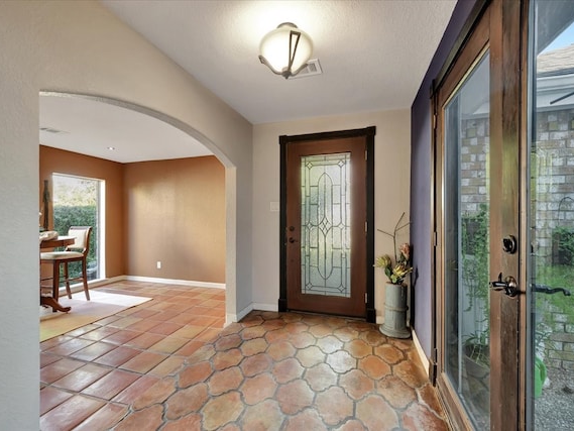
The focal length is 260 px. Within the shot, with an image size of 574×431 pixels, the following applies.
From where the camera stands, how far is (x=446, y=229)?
5.75ft

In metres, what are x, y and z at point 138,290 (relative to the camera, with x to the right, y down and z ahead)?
(-2.65, 1.33, 4.56)

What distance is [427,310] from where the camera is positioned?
2.10 m

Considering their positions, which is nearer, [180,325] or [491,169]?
[491,169]

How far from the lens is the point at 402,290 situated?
2692 millimetres

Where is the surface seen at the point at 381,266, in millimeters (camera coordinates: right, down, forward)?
(1065, 581, 2953)

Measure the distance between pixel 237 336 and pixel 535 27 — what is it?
2.90 metres

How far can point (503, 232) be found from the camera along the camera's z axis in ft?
3.36

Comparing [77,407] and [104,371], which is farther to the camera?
[104,371]

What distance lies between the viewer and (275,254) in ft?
11.1

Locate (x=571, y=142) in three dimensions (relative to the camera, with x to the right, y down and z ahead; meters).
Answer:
(0.85, -0.22, 0.80)

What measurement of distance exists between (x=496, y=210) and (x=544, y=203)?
218mm

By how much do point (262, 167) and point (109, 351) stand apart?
257 centimetres

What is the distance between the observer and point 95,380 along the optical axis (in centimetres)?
198

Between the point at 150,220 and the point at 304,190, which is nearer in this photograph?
the point at 304,190

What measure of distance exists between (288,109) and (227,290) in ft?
7.31

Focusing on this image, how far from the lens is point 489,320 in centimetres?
116

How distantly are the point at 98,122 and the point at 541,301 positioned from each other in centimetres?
415

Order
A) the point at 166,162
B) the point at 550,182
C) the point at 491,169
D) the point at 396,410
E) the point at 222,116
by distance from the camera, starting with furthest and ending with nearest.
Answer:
the point at 166,162, the point at 222,116, the point at 396,410, the point at 491,169, the point at 550,182

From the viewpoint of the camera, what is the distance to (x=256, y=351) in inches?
92.5

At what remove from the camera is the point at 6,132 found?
1.05 meters

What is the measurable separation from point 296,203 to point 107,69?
88.6 inches

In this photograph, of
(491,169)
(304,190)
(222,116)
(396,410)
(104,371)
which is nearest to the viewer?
(491,169)
